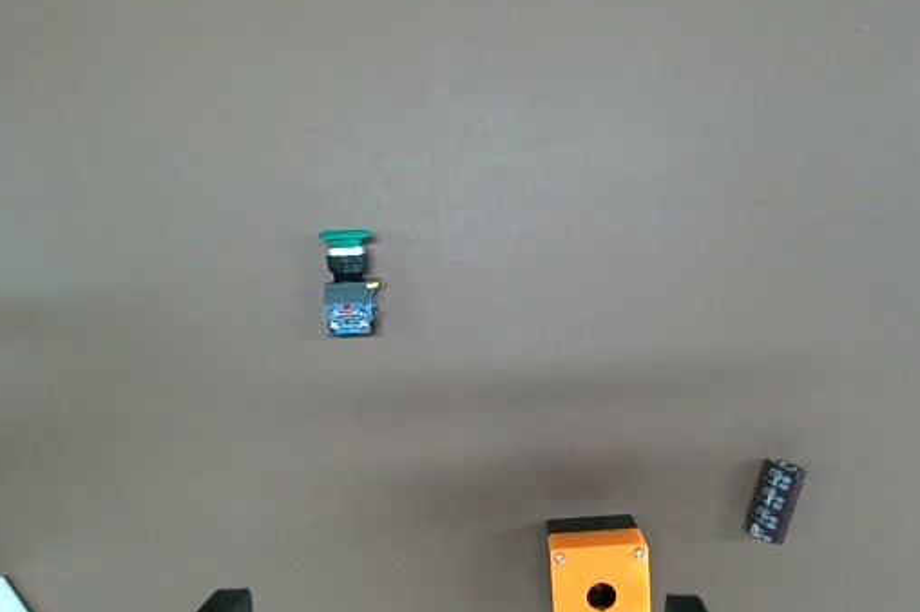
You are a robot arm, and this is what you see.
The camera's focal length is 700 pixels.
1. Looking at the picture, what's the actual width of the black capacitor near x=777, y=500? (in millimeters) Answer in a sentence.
Edge to edge, the black capacitor near x=777, y=500 spans 33 mm.
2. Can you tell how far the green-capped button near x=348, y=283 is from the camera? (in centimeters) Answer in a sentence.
The range from the camera to the green-capped button near x=348, y=283 is 52 cm.
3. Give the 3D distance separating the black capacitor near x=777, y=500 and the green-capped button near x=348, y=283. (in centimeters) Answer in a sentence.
The segment joining the black capacitor near x=777, y=500 and the green-capped button near x=348, y=283 has a length of 37 cm.
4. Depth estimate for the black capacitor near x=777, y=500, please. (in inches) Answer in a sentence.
The distance from the camera to the black capacitor near x=777, y=500 is 22 in.
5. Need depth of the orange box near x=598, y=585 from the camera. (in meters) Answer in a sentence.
The estimated depth of the orange box near x=598, y=585 from the camera is 0.53 m.
